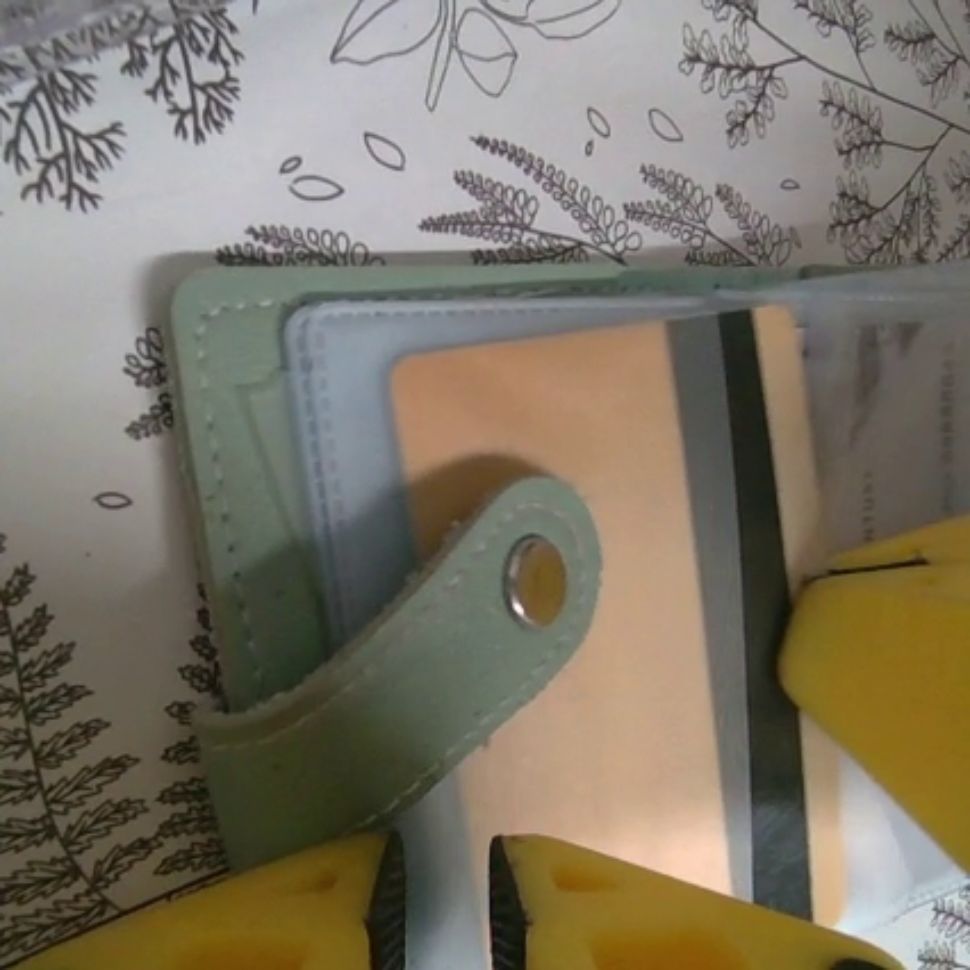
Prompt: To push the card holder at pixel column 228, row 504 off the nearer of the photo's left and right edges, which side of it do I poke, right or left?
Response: right

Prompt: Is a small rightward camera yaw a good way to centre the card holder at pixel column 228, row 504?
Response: no

